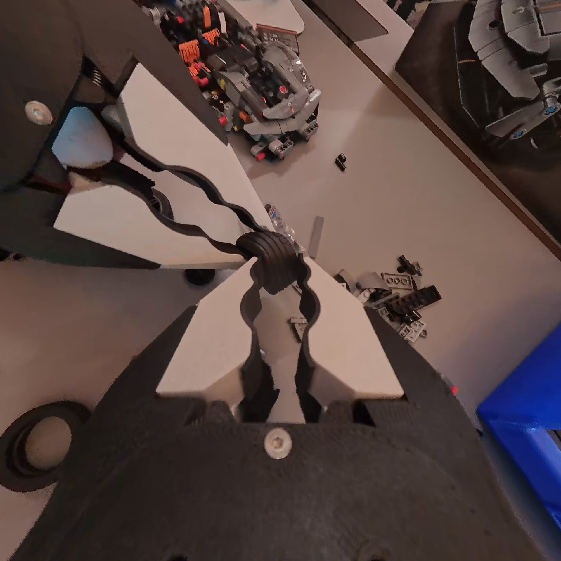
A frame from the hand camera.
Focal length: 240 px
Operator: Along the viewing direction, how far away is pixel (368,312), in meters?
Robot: 0.091
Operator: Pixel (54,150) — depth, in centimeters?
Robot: 9.2
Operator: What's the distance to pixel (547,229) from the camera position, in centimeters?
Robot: 31.5
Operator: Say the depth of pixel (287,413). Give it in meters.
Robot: 0.179
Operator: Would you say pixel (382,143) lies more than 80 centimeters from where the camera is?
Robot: nope
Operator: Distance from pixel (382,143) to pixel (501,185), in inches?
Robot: 7.2
